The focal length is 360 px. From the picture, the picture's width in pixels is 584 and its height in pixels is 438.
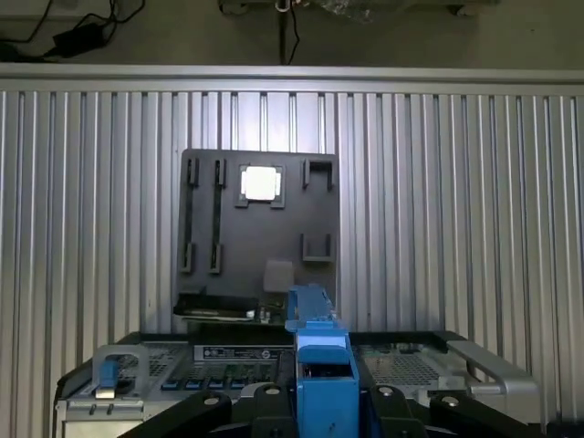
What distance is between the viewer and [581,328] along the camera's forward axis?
48.4 cm

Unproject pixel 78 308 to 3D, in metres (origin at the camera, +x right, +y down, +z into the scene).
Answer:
(-0.274, 0.111, 0.460)

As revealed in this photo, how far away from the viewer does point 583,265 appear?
1.606 feet

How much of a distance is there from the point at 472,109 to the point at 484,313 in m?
0.280

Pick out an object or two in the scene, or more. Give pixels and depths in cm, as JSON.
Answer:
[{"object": "ribbed metal table", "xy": [456, 210], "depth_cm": 48.6}, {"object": "labelled grey power supply box", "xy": [228, 354], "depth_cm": 44.4}, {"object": "disk", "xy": [324, 374], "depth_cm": 11.5}, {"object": "open computer case", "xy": [411, 360], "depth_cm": 39.1}, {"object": "blue latch", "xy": [109, 369], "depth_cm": 30.3}, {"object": "dark grey tray", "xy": [228, 265], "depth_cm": 45.8}]

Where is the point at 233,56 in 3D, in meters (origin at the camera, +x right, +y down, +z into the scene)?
(-0.217, -0.624, 1.335)

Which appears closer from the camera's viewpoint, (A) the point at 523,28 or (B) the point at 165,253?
(B) the point at 165,253

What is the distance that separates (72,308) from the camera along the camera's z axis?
458mm

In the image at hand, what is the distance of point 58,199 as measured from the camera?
464mm

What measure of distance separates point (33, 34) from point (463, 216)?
1578mm

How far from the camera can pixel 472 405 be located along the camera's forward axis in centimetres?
9.7

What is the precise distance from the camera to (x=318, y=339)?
0.122m

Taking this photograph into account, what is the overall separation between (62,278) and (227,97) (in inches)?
12.62

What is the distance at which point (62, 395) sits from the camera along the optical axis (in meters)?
0.293

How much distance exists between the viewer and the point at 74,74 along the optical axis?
47.2 centimetres

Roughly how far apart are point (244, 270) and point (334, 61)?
113.0 centimetres

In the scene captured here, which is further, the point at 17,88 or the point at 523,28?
the point at 523,28

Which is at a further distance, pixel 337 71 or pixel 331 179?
pixel 337 71
